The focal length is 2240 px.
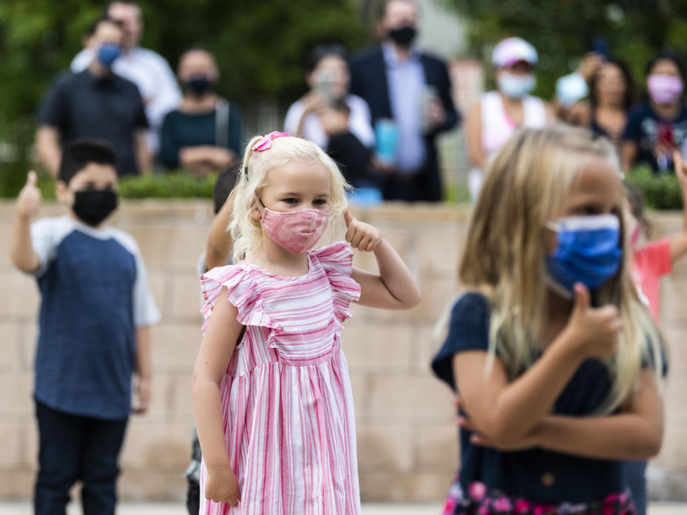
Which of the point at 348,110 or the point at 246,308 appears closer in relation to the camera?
the point at 246,308

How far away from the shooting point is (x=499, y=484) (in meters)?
4.72

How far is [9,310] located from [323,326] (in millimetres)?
5866

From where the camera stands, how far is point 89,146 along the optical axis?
8.95 meters

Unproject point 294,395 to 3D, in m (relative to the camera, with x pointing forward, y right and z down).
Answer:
(6.14, -0.13, 0.38)

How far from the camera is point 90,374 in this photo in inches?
344

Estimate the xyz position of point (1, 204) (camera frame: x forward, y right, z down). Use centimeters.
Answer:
(1212, -185, -29)

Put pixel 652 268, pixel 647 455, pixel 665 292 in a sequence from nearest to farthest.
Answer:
pixel 647 455 < pixel 652 268 < pixel 665 292

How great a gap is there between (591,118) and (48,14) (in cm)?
1872

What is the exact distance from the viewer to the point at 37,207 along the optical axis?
26.7ft

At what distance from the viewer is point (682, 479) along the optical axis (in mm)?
12172

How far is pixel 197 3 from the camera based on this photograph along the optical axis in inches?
1431

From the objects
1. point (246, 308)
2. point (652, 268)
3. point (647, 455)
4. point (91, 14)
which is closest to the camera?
point (647, 455)

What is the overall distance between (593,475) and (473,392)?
0.37 m

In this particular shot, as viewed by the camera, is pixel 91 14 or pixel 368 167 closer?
pixel 368 167

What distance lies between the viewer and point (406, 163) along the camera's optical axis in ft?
46.2

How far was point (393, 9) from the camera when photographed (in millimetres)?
14844

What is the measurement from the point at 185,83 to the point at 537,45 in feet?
29.1

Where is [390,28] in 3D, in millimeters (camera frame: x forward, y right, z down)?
(14727, 308, -1507)

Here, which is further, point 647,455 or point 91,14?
point 91,14

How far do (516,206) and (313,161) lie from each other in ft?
4.96

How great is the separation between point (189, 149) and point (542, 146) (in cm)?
907

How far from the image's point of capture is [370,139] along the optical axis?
1351cm
